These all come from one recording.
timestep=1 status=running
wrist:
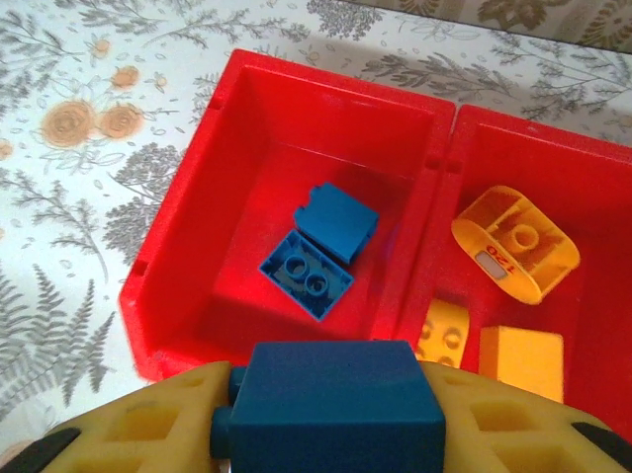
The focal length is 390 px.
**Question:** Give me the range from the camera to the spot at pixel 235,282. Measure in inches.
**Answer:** 9.7 in.

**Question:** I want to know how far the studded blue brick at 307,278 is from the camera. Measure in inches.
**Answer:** 8.6 in.

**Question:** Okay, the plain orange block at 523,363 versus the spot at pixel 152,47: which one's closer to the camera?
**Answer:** The plain orange block at 523,363.

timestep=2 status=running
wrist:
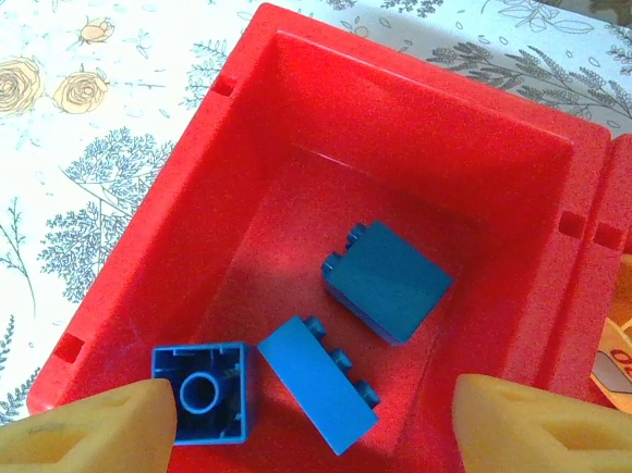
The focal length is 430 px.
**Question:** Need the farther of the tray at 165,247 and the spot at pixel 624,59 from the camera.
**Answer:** The spot at pixel 624,59.

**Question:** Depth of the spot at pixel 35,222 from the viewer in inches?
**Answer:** 8.1 in.

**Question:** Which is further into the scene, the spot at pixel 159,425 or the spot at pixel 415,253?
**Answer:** The spot at pixel 415,253.

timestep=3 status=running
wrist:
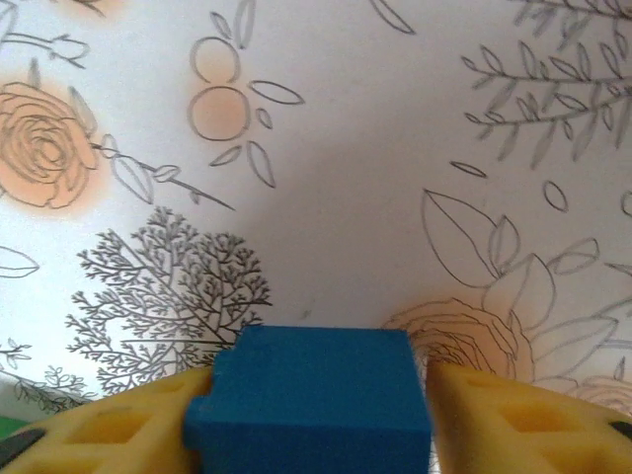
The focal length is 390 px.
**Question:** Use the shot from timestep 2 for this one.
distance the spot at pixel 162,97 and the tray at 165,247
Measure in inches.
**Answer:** 4.9 in.

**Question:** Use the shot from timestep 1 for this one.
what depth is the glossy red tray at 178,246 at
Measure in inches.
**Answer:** 7.6 in.

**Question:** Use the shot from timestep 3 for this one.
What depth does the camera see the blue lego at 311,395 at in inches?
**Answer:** 2.8 in.

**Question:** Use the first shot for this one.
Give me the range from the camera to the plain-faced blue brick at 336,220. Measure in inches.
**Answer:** 8.7 in.

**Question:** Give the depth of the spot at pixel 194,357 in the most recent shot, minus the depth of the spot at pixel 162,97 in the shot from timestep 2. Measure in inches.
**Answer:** -5.0 in.

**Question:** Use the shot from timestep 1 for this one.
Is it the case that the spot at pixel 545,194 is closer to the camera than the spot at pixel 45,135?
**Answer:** Yes.

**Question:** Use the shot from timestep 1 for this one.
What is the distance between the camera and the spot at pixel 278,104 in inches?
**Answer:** 8.7 in.

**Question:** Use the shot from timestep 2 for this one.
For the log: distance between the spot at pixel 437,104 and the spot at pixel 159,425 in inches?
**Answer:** 4.7 in.

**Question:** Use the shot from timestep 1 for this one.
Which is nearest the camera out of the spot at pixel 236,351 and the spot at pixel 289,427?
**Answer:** The spot at pixel 289,427.

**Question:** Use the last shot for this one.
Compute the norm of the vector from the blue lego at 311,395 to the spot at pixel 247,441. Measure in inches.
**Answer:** 0.5 in.

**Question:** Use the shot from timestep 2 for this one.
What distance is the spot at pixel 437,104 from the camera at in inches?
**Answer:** 5.4 in.

